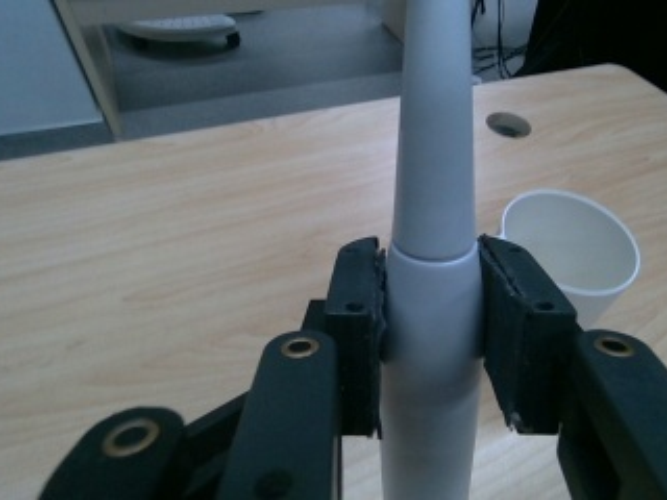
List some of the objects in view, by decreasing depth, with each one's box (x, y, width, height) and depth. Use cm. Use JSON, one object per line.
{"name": "white office chair base", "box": [119, 15, 121, 33], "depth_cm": 169.4}
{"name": "white cup", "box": [500, 190, 140, 139], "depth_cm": 27.9}

